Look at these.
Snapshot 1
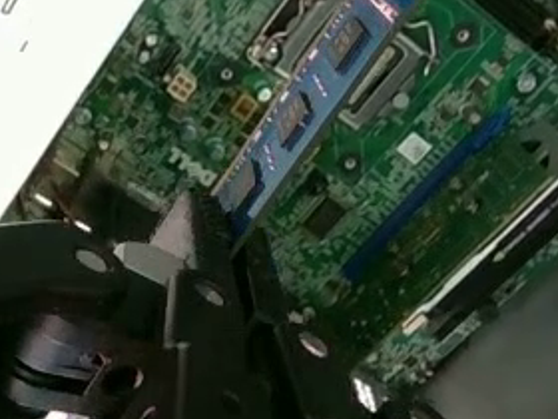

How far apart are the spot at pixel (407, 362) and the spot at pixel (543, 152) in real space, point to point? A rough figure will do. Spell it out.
Fifteen centimetres
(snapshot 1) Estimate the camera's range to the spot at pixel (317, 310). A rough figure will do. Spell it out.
Forty-two centimetres
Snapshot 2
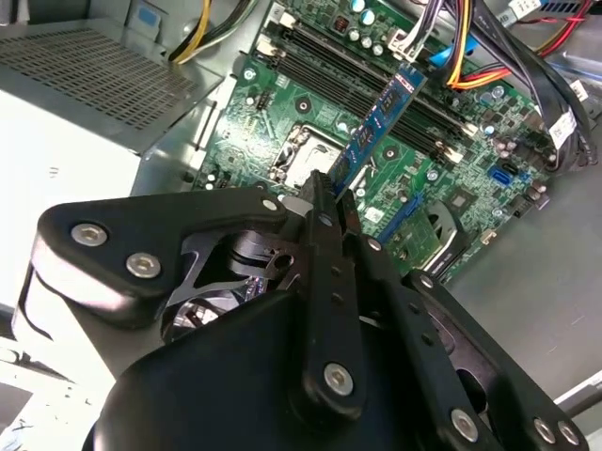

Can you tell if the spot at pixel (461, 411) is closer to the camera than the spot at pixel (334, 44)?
Yes
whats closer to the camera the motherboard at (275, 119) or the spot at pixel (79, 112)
The spot at pixel (79, 112)
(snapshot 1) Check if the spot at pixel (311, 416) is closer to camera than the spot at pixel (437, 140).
Yes
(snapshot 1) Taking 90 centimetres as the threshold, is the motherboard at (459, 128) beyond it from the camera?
No
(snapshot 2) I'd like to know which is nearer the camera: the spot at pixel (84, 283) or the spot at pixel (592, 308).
The spot at pixel (84, 283)
